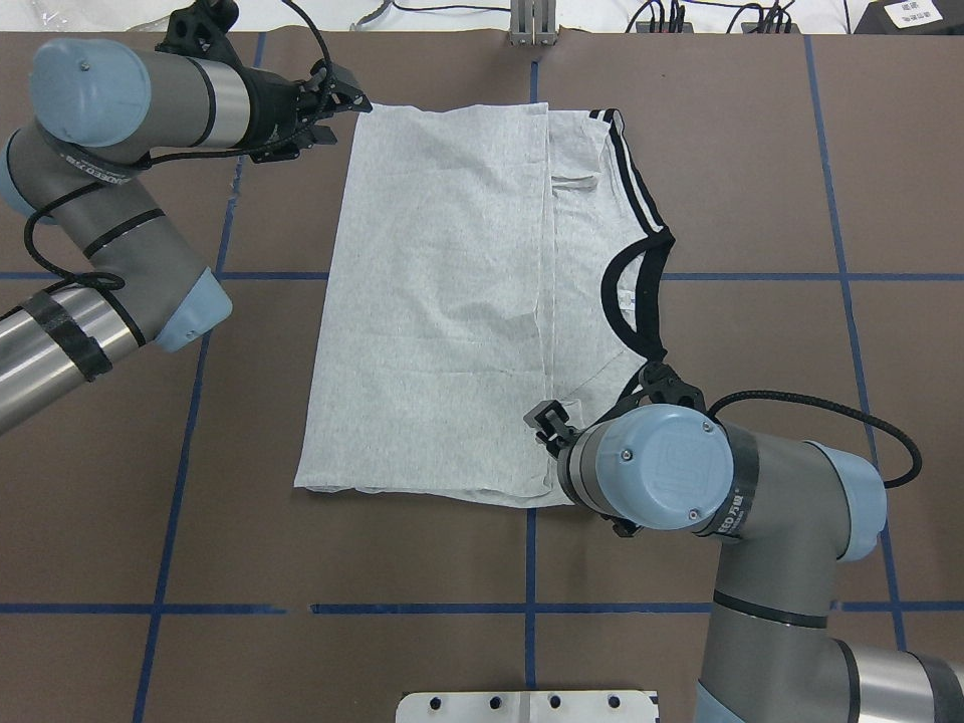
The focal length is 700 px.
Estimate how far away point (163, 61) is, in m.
0.56
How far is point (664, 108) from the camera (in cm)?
99.0
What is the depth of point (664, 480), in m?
0.42
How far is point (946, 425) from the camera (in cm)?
83.4
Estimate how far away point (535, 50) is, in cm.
102.1
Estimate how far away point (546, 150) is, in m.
0.96
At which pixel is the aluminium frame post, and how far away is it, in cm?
(531, 22), 99.2 cm
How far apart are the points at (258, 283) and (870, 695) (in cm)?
79.0
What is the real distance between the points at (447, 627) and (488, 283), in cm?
40.7
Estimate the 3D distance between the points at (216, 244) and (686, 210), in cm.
61.4
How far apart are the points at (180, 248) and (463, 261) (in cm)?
35.1
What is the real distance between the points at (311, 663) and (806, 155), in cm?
88.5
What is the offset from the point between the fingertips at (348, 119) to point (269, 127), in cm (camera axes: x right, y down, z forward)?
-3.1, 5.8, -15.1
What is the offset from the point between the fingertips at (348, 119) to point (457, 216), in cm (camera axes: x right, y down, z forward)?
10.9, 8.6, 11.9
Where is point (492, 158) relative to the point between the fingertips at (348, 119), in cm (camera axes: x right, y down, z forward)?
15.4, 0.5, 13.4
